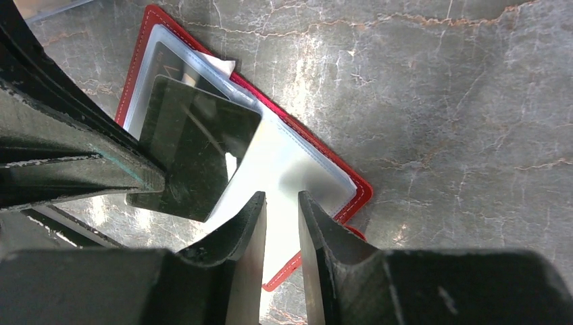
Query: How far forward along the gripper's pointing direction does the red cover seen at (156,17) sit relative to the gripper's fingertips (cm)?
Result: 8.7 cm
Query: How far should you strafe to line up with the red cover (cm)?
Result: 7.2 cm to the left
